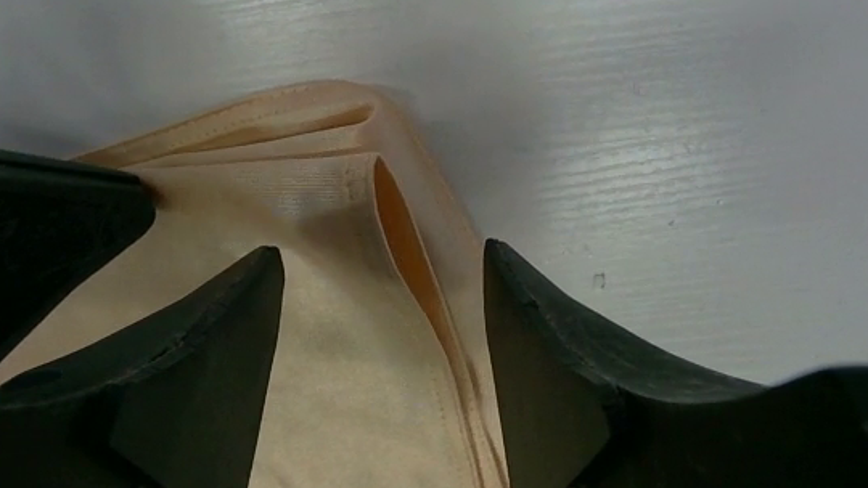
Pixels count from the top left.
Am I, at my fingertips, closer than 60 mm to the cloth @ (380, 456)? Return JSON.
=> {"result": false}
